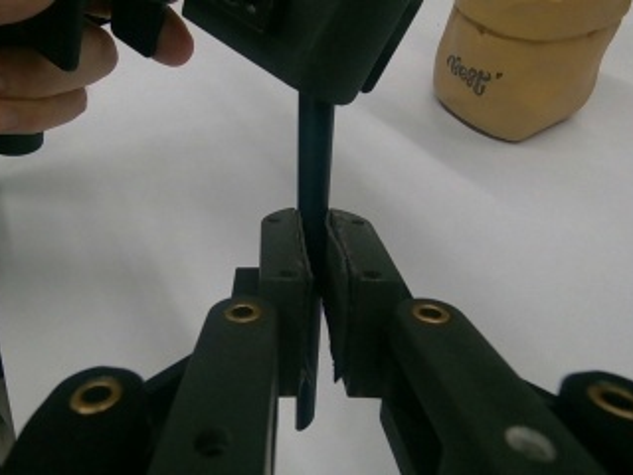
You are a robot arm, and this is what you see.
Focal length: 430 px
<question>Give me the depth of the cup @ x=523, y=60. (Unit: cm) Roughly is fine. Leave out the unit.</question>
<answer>21</answer>
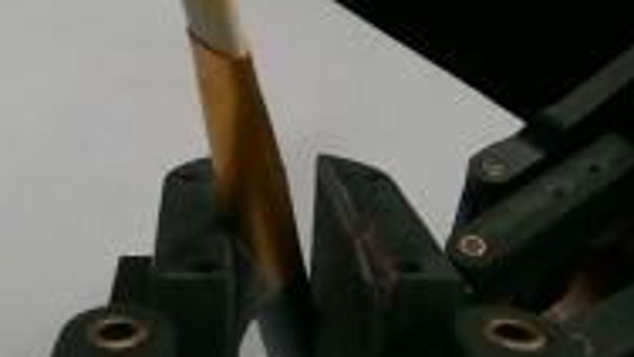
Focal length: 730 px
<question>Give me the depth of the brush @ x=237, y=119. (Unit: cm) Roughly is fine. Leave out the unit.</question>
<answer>9</answer>
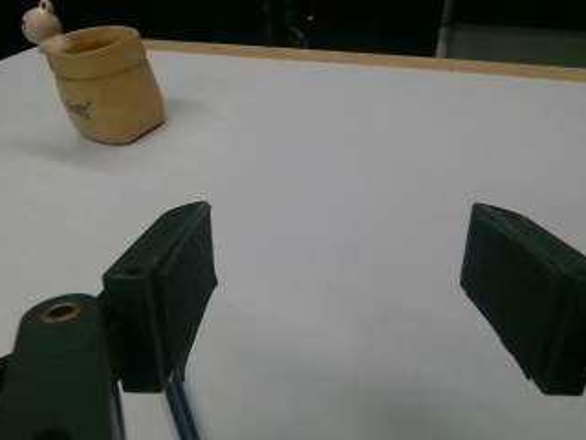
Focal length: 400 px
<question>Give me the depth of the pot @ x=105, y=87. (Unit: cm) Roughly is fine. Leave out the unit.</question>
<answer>31</answer>
